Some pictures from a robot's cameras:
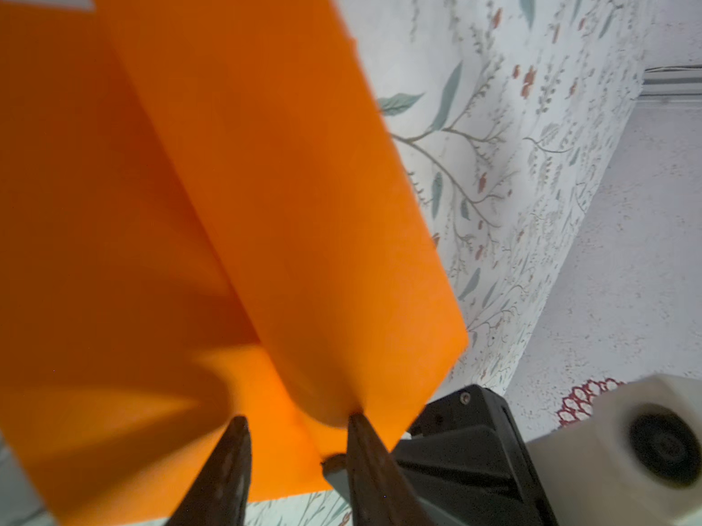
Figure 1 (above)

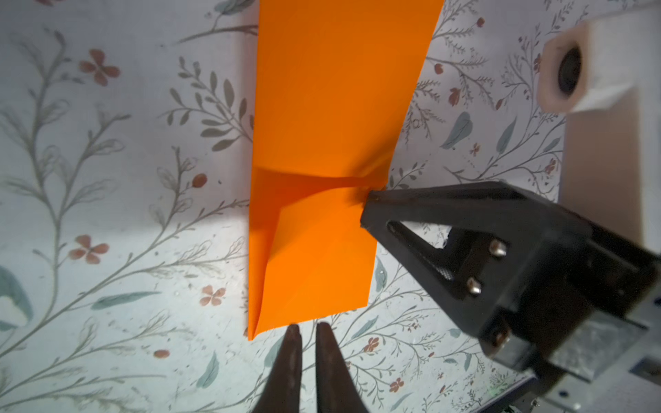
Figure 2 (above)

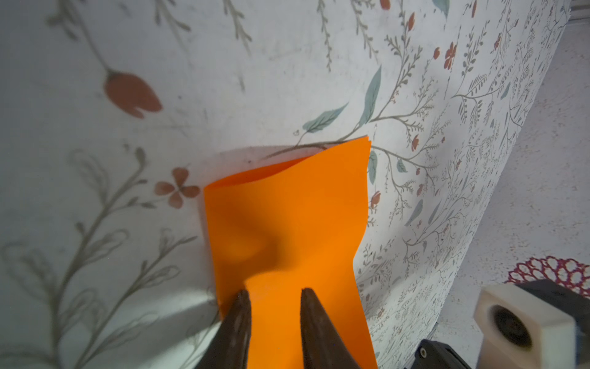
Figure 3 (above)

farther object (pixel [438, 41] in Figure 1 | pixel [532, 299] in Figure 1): pixel [532, 299] in Figure 1
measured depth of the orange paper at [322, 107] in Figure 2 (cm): 13.0
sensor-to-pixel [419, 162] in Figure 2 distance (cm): 17.1
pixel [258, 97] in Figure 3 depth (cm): 7.2
